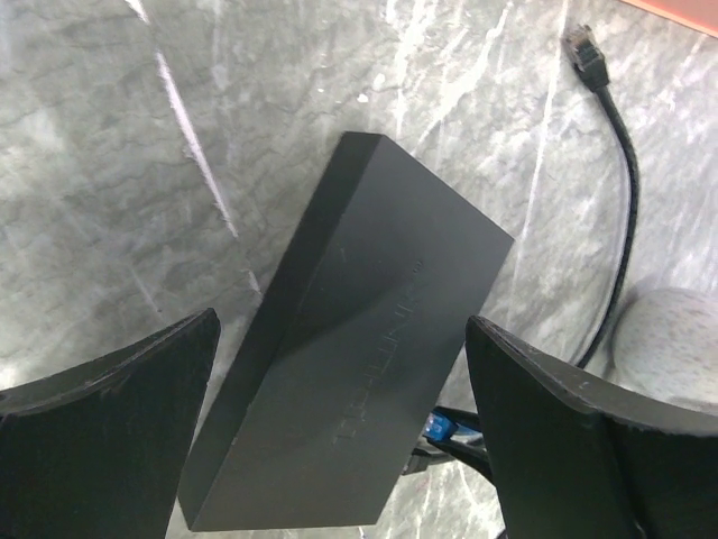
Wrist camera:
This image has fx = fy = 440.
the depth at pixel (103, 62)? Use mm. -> 125 mm
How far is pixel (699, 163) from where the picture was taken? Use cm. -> 38.2 cm
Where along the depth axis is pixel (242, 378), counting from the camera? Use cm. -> 16.6 cm
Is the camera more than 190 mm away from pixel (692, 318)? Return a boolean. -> True
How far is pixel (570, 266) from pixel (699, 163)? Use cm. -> 19.4 cm
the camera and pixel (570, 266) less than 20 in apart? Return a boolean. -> True
